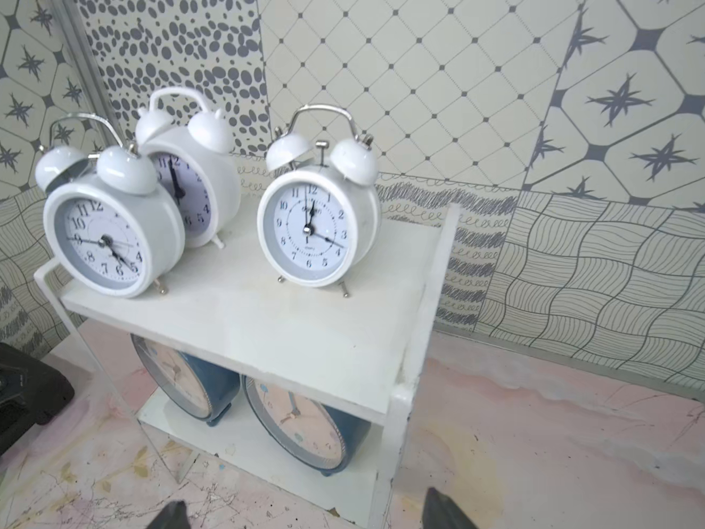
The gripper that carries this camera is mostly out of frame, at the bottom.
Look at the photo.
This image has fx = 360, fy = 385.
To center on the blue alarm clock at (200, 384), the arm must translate left.
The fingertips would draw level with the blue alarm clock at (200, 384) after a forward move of 8.0 inches.
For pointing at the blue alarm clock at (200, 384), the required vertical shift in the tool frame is down.
